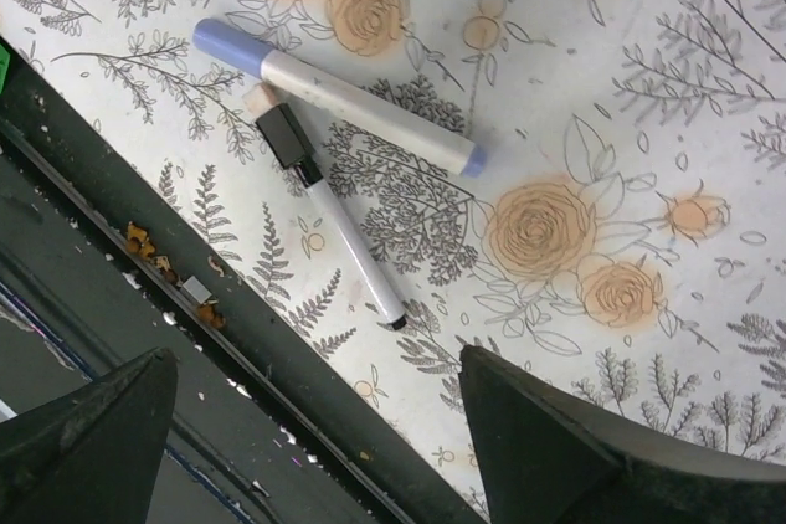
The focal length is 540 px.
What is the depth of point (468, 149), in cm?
19.8
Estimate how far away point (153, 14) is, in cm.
21.7
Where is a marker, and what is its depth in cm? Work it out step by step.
Location: (359, 107)
Opposite edges: (195, 27), (483, 167)
Apparent size = √((483 − 195)² + (167 − 27)²) = 320 px
True size ≈ 12.3 cm
Distance = focal length × true size ÷ apparent size = 540 × 12.3 ÷ 320 = 20.8 cm
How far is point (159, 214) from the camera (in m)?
0.266
